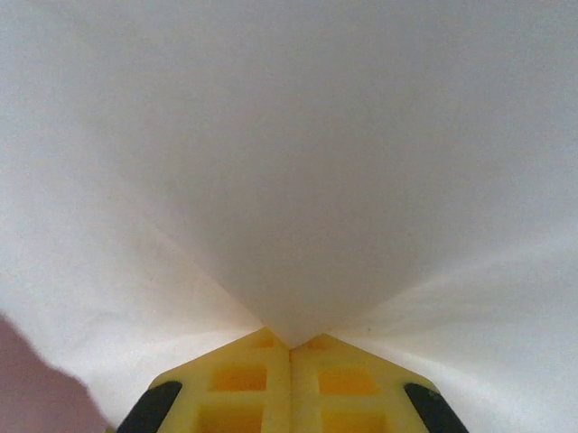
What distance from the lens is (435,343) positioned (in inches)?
3.45

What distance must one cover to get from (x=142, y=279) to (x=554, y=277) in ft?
0.29

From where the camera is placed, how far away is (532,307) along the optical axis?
0.07m

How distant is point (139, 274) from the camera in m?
0.08

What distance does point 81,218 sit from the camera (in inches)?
3.12

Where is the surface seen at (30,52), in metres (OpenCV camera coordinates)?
(-0.045, -0.029, 0.062)

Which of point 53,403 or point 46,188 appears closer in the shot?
point 46,188

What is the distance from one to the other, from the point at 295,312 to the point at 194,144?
0.05 meters

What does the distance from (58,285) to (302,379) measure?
0.07 meters

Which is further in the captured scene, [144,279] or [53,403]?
[53,403]

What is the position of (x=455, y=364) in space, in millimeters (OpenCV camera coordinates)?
(42, 37, 89)

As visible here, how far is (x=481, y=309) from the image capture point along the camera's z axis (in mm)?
73

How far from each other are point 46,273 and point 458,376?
108mm

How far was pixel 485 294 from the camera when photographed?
71 mm

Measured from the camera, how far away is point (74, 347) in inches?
4.07

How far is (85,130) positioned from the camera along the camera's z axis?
70mm

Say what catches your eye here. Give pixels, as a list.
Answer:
- thin white paper sheet [289,162]

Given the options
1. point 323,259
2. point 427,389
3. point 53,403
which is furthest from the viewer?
point 53,403
